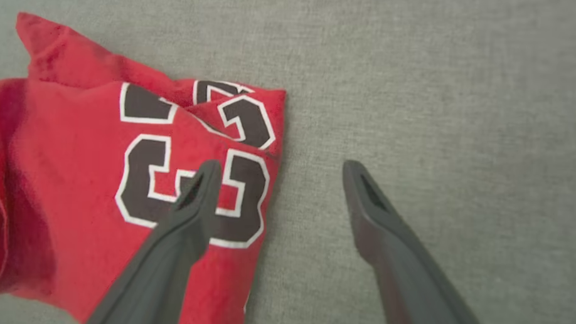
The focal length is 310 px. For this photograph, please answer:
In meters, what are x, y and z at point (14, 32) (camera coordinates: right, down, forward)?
(-0.258, -0.123, 0.268)

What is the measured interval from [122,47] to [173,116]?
12.2 cm

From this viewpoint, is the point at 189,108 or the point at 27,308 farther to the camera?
the point at 27,308

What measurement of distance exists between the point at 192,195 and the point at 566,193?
0.159 metres

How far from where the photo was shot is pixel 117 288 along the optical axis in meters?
0.062

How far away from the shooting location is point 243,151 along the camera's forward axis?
5.66 inches

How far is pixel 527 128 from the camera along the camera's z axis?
5.76 inches

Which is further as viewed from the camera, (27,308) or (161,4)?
(161,4)

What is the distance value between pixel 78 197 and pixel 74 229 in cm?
1.6

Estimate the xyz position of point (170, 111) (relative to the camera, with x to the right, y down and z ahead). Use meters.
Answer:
(-0.057, -0.025, 0.147)

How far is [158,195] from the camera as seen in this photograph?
144 millimetres

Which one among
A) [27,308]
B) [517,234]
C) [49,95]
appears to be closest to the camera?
[517,234]

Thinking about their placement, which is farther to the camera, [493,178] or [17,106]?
[17,106]

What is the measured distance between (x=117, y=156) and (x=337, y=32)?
143 mm

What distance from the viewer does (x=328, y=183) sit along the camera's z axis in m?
0.161

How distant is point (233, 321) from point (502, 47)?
19.3cm

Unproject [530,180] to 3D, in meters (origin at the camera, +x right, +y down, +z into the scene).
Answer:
(0.110, 0.009, 0.141)

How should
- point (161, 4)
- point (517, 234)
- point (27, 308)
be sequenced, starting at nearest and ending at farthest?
point (517, 234) < point (27, 308) < point (161, 4)

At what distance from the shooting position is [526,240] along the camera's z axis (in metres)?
0.136

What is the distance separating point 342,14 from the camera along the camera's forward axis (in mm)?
187

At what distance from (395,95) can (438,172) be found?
0.150 feet

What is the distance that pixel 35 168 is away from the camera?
0.521ft

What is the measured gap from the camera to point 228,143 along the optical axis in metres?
0.142
